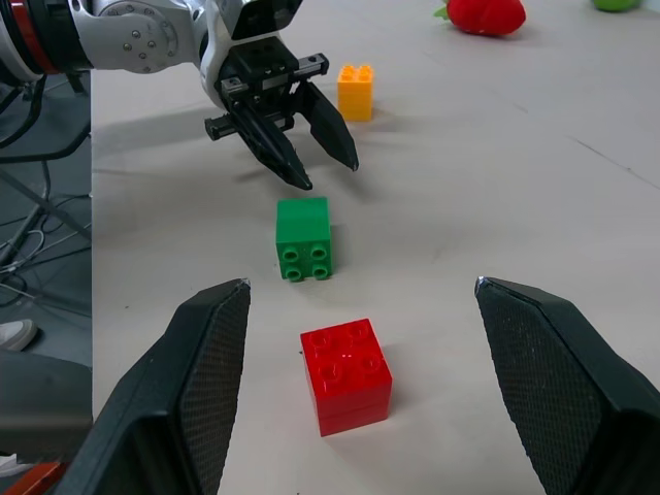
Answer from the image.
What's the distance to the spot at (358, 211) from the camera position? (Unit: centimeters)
~29.8 centimeters
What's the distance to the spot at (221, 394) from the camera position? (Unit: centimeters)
~7.6 centimeters
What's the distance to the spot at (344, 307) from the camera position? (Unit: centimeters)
~23.7 centimeters
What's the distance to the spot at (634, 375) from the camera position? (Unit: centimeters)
~6.2 centimeters
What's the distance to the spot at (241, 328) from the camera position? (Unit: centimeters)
~9.6 centimeters
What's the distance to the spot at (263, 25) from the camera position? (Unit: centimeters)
~24.7 centimeters
